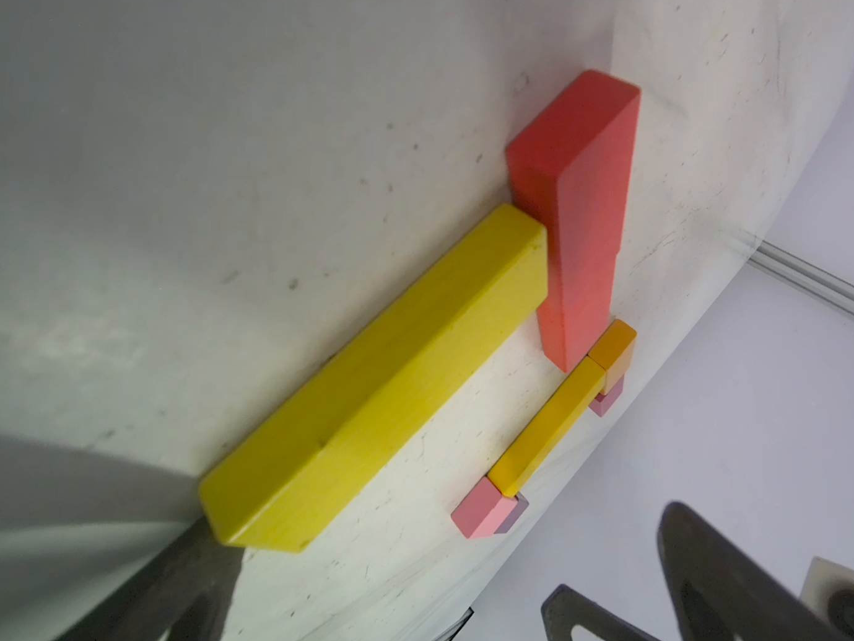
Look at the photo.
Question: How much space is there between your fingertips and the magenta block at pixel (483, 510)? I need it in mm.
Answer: 154

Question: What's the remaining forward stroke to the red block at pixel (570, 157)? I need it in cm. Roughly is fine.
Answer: 3

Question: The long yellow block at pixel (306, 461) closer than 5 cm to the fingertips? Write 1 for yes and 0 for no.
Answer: 1

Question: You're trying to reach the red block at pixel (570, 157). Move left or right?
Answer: right

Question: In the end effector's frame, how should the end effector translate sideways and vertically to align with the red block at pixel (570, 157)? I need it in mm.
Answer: 24 to the right; 72 up

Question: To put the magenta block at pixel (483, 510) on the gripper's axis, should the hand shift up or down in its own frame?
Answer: down

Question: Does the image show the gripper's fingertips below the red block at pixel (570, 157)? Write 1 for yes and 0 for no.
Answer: 1

